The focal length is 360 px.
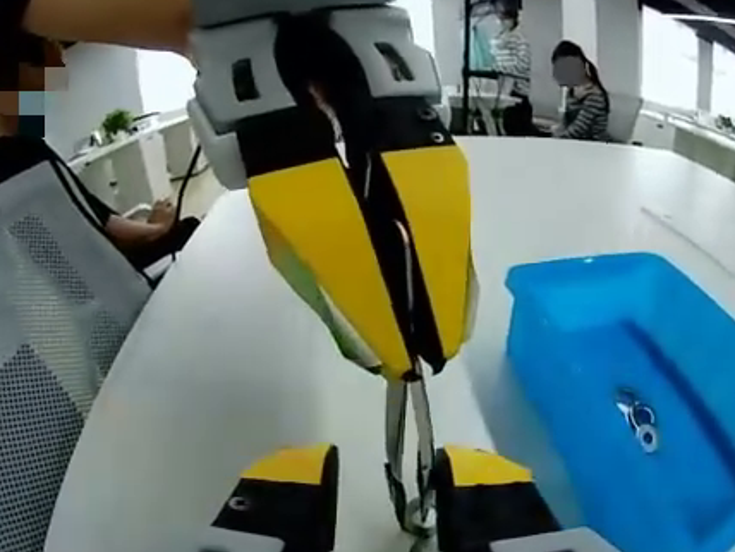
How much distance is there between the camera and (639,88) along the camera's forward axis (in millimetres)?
2954

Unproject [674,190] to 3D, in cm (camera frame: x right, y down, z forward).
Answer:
(52.7, -15.5, 44.9)

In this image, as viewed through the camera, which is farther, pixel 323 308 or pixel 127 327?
pixel 127 327

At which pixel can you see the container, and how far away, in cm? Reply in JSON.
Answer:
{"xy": [577, 296], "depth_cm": 18.8}

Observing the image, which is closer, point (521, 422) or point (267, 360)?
point (521, 422)

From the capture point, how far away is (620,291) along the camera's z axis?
191 millimetres

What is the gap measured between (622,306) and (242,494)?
0.772 ft

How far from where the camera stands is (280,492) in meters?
0.077

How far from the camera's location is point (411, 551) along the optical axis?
109 mm

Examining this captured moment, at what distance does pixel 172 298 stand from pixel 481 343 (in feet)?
0.799

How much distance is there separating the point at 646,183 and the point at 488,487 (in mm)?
638

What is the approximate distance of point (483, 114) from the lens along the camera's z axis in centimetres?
208.9

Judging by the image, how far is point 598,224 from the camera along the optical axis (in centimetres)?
34.0

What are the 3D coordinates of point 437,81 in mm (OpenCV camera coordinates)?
(20, -58, 96)

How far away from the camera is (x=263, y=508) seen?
0.231 ft

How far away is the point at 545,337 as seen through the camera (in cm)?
14.6

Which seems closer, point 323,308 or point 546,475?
point 323,308

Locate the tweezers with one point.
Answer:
(414, 502)

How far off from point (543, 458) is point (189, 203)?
10.737ft
